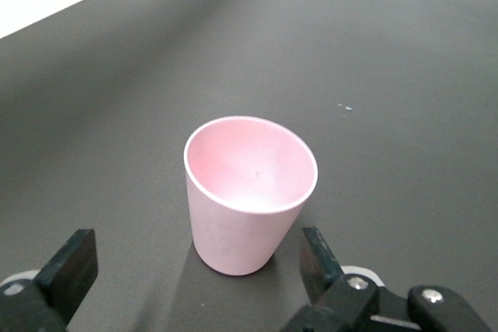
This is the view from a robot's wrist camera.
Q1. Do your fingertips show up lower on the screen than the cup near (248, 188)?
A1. Yes.

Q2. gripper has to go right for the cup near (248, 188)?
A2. Yes.

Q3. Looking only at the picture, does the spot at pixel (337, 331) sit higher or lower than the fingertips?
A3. Lower.

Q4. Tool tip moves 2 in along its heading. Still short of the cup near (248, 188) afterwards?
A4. Yes.

